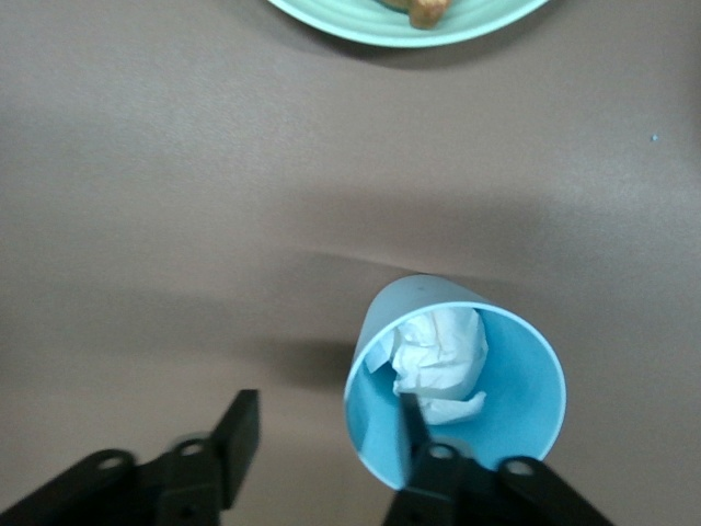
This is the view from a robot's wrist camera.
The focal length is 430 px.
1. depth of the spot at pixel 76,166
Maybe 20 cm.
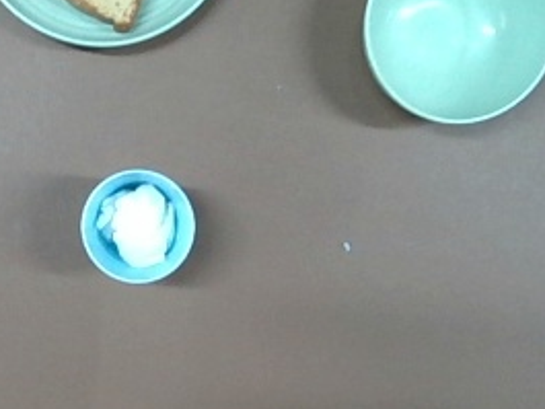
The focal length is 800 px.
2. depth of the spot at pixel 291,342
Maybe 64 cm.
